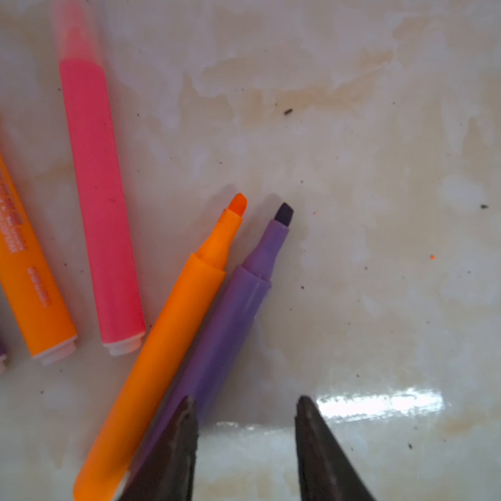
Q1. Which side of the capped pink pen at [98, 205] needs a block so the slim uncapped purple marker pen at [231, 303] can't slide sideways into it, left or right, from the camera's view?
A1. right

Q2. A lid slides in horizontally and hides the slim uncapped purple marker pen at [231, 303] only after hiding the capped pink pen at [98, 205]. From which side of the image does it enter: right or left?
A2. left

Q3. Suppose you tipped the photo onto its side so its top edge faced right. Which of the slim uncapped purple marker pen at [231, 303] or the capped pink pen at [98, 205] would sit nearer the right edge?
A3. the capped pink pen

